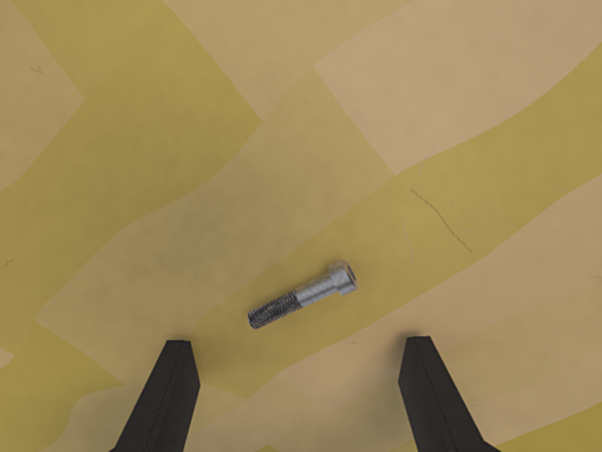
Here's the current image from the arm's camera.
Operator: From the camera's point of view, which is nearer: the surface at (359,42) or the bolt at (306,295)?
Robot: surface at (359,42)
Operator: The surface at (587,419) to the bolt at (306,295), how far (inches)? Leave out the unit.
Robot: 5.6
Operator: Okay, how far behind the surface at (459,278) does the surface at (587,419) sit (inches)? Leave out the unit.
Robot: 1.6
Operator: Depth of the surface at (516,325) from the viewer (inches)? Leave out the unit.
Robot: 4.5
Operator: Estimate how far from the lens the surface at (506,379) is. [inches] Leave out the unit.
Robot: 5.1
